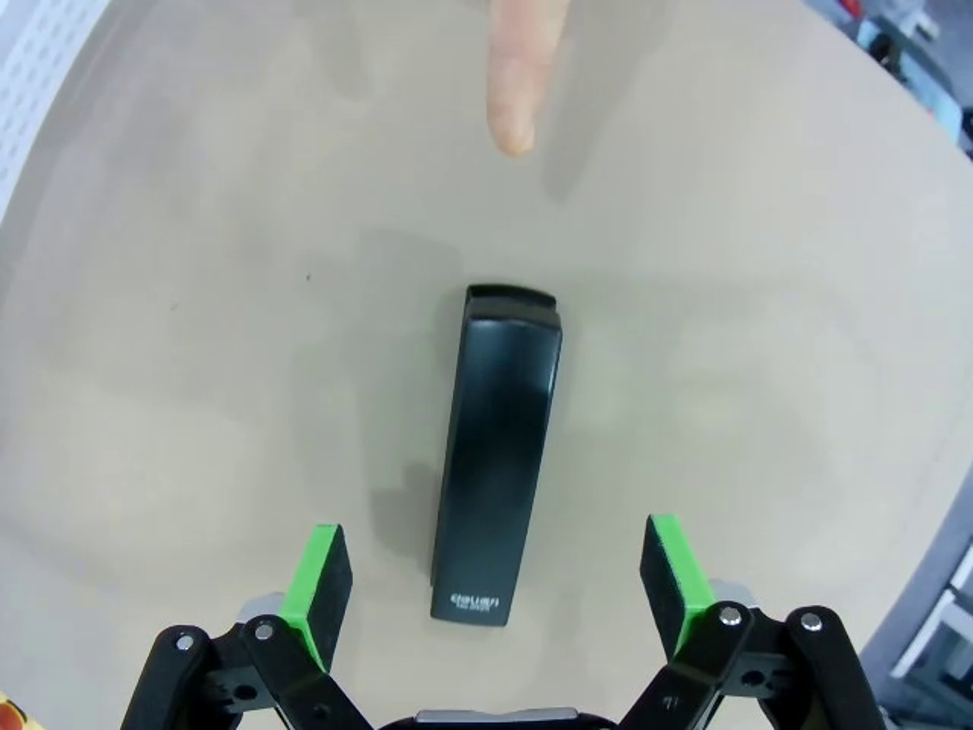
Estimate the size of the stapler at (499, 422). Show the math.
Physical span ≈ 12.2 cm
Edges: (474, 623), (517, 287)
Span in pixels = √((517 − 474)² + (623 − 287)²) = 339 px
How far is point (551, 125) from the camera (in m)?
0.192
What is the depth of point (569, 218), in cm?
19.7
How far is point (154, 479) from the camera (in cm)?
21.0
